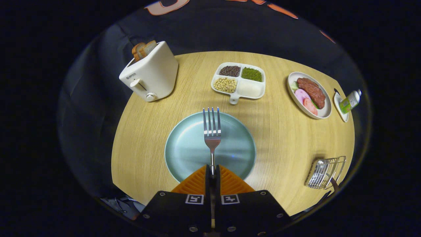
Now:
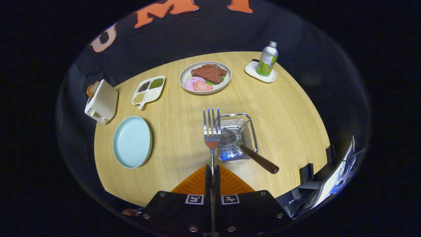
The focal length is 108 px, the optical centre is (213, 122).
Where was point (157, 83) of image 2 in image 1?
[253, 74]
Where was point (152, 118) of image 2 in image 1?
[250, 125]
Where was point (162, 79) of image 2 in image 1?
[259, 73]
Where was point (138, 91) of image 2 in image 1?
[221, 73]
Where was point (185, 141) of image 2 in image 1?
[288, 167]
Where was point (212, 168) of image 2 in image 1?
on the gripper
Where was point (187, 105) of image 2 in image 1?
[295, 123]
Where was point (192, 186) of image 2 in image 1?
on the gripper
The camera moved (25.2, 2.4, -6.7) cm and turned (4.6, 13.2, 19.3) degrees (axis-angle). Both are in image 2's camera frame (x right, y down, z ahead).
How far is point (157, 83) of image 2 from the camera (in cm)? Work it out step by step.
Same point in image 1: (253, 74)
Lens distortion: too large to triangulate
Estimated depth ≈ 41.1 cm
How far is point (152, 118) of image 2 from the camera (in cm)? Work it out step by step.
Same point in image 1: (250, 125)
Lens distortion: too large to triangulate
Estimated depth ≈ 34.4 cm
